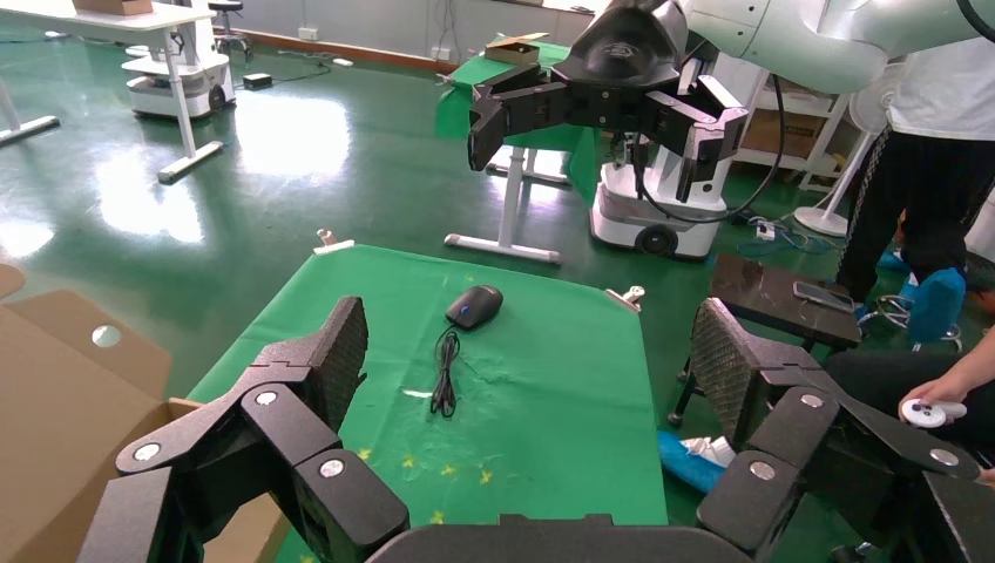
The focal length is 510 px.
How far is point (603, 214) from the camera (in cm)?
219.8
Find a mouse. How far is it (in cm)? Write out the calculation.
Pixel: (474, 307)
Endpoints: (462, 294), (489, 320)
Size in pixels = √((489 - 462)² + (320 - 294)²) = 37 px
Actual size ≈ 5.7 cm
Distance from the camera = focal length · actual size / size in pixels = 510 · 5.7 / 37 = 78.6 cm
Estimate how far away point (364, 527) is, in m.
0.075
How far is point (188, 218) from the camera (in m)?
2.094
